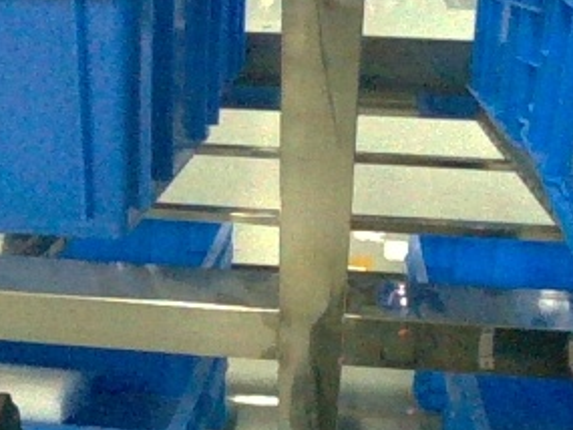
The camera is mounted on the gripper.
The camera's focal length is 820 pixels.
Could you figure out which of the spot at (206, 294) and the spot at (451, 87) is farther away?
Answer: the spot at (451, 87)
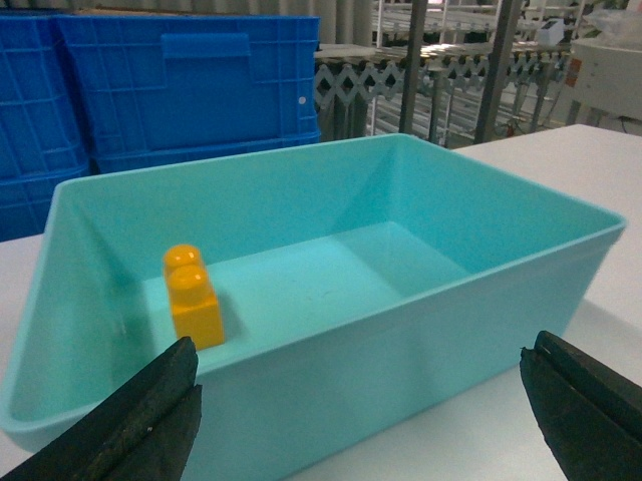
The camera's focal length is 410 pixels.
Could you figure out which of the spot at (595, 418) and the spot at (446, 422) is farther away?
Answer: the spot at (446, 422)
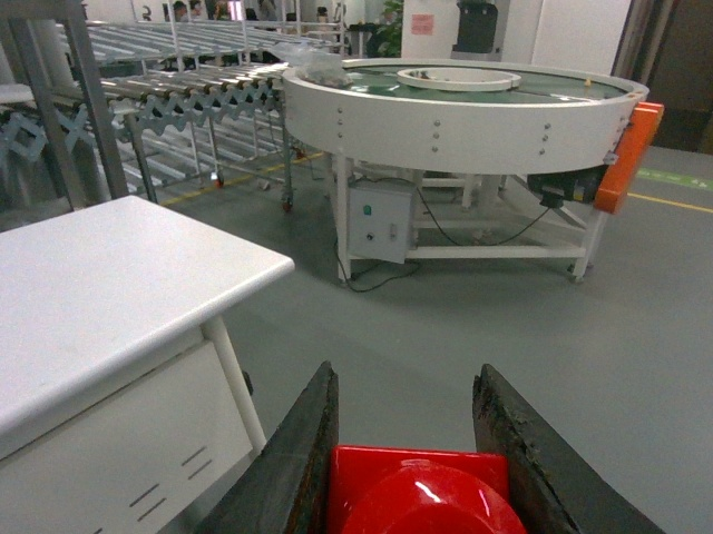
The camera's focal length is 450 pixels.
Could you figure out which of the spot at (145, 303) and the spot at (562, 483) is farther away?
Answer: the spot at (145, 303)
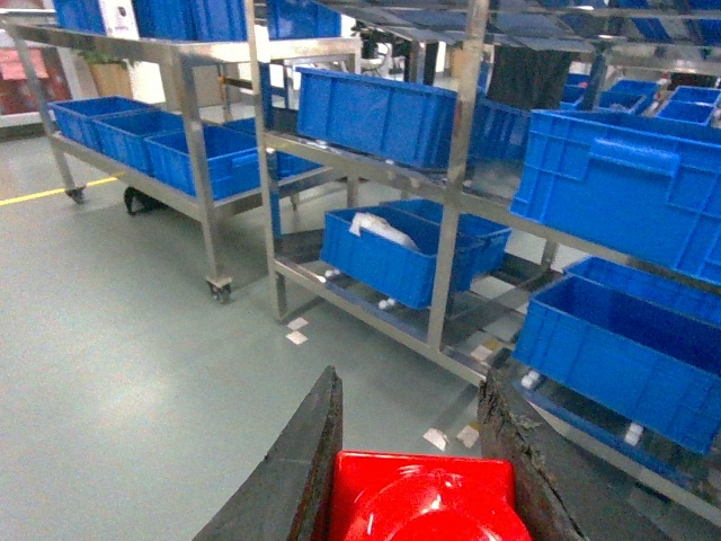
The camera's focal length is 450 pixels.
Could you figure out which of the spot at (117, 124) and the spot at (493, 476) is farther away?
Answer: the spot at (117, 124)
